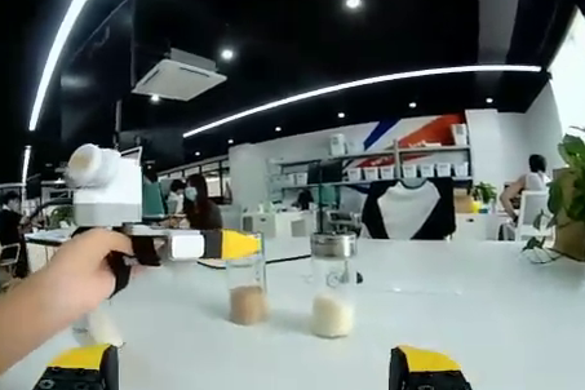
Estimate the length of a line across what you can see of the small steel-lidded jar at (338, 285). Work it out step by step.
Physical span ≈ 4.6 cm
Edge pixels: (314, 285), (355, 286)
Apparent span = sqrt((355 - 314)^2 + (286 - 285)^2) = 41 px
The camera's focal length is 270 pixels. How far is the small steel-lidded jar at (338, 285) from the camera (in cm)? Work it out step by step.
Depth = focal length * physical span / apparent span = 270 * 4.6 / 41 = 30.3 cm
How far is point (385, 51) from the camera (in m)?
2.754
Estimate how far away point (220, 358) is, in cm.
26.9
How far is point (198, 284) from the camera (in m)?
0.558
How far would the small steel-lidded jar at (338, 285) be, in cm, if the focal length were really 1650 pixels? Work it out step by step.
Depth = focal length * physical span / apparent span = 1650 * 4.6 / 41 = 185.1 cm
